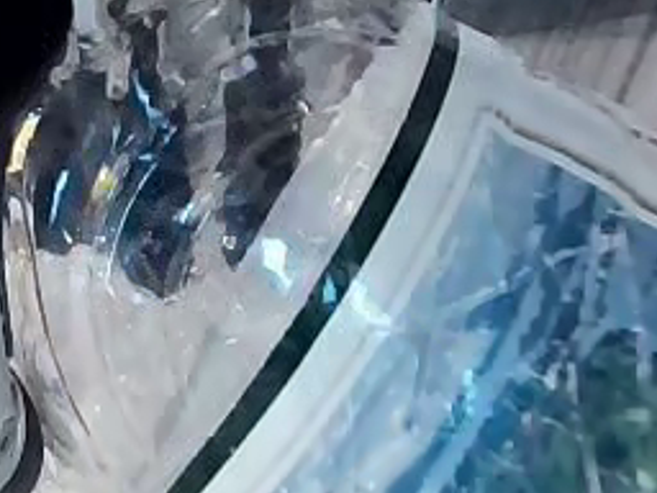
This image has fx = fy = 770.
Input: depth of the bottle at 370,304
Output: Looking through the camera, the bottle at 370,304 is about 8.2 cm away.
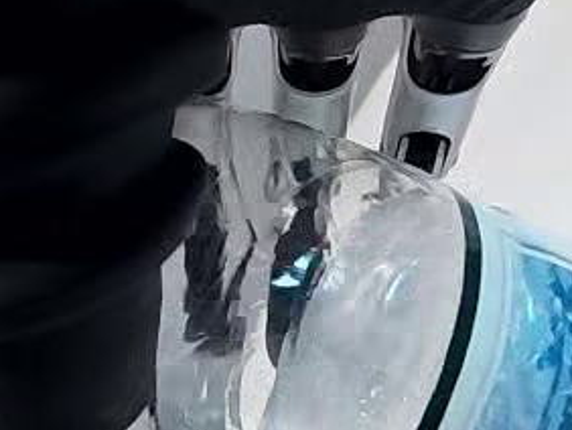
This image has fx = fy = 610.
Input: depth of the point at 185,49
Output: Looking through the camera, the point at 185,49 is about 5.0 cm away.
